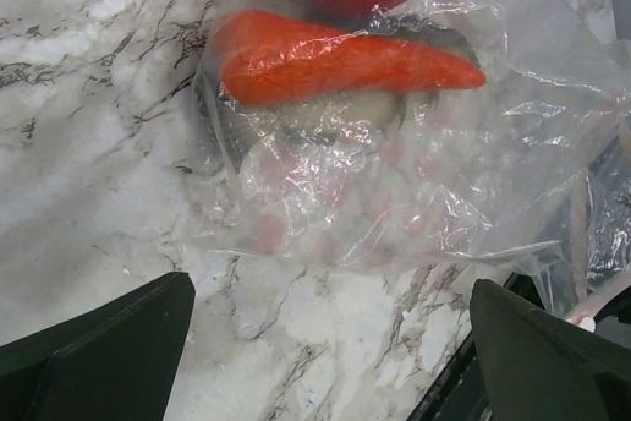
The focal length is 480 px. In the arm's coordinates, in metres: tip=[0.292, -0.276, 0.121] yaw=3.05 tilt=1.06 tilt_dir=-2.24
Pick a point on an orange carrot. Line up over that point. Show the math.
Orange carrot: pixel (333, 60)
Where the gripper would land: (179, 262)
Offset right in the picture: about 0.052 m
Offset up in the picture: about 0.093 m
Picture right, in the arm's axes = (cos(yaw), sin(yaw)) = (cos(3.05), sin(3.05)) = (-0.996, 0.091)
Picture up, in the arm's axes = (-sin(yaw), cos(yaw)) = (-0.091, -0.996)
Move = offset right * picture right + offset up * picture up = 0.052 * (-0.996, 0.091) + 0.093 * (-0.091, -0.996) = (-0.060, -0.088) m
Target = tip + move = (0.292, -0.276) + (-0.060, -0.088) = (0.232, -0.364) m
Length of the move = sqrt((-0.060)^2 + (-0.088)^2) = 0.107 m
Lined up already (within 0.02 m)? 0.107 >= 0.02, so no
